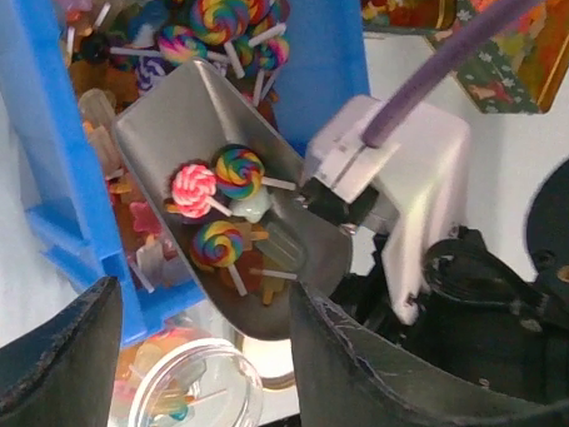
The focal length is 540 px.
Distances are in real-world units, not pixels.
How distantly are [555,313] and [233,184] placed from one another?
0.15 metres

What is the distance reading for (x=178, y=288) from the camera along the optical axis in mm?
288

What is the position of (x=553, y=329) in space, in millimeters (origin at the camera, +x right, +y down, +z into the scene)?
(89, 39, 191)

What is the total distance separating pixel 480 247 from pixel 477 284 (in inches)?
0.63

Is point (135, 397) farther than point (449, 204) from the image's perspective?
Yes

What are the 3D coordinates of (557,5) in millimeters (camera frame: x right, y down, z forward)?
(249, -192, 539)

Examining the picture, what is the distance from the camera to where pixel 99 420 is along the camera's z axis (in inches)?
4.57

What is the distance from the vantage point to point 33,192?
275 millimetres

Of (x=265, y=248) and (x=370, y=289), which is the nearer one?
(x=370, y=289)

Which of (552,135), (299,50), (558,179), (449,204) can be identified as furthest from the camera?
(552,135)

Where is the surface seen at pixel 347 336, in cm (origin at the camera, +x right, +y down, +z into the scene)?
(1.1, 2.3, 10.3)

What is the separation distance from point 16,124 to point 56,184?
46mm

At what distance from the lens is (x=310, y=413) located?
0.12 m

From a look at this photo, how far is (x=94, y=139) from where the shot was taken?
0.826ft

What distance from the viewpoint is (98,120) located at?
24.8cm

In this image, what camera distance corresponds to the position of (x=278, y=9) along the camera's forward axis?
0.877 feet

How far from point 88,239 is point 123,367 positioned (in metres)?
0.14

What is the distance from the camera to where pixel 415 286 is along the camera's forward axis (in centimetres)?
21.0

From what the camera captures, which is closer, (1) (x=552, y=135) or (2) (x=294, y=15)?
(2) (x=294, y=15)

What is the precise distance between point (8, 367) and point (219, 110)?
19.1 cm

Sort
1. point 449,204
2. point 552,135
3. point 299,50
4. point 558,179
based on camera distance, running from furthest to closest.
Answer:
point 552,135, point 299,50, point 449,204, point 558,179

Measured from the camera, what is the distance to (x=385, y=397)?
0.244 feet

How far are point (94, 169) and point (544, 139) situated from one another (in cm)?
54.7
